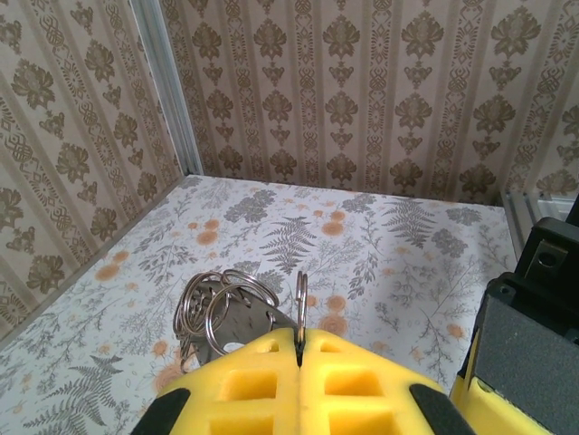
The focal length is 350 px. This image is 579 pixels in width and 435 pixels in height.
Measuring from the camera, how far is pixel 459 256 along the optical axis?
577 mm

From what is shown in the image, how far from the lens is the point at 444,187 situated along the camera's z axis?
29.44 inches

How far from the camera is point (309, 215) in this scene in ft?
2.305

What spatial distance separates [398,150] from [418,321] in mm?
380

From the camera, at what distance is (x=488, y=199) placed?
73.2 centimetres

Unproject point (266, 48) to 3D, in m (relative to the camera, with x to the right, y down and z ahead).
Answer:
(-0.052, -0.336, 0.696)

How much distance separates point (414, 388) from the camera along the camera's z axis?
0.207 ft

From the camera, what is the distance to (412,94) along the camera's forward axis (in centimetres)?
65.9

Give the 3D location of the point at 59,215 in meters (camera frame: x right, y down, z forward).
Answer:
(-0.406, -0.005, 0.607)

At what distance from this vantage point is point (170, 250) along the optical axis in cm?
65.2

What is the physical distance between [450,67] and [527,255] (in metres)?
0.581

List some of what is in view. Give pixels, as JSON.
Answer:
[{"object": "keyring", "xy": [227, 304]}]

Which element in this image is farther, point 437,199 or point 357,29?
point 437,199

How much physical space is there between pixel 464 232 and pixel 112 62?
730 mm

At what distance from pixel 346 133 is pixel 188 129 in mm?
390

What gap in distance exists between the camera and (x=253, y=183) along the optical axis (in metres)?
0.820

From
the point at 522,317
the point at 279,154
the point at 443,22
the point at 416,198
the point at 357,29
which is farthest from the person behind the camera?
the point at 279,154

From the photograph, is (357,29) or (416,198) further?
(416,198)
